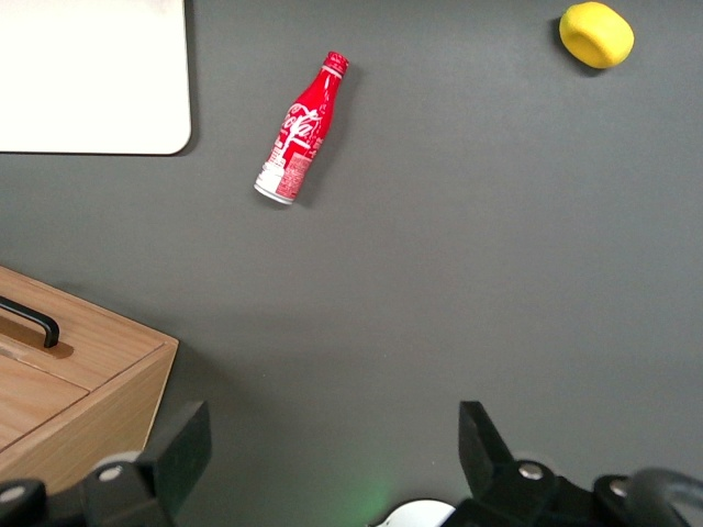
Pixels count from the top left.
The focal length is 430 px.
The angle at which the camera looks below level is 78°.
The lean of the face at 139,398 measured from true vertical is 2°.
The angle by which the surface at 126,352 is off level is 90°.
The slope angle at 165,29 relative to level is 1°.
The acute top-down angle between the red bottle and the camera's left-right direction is 62°.
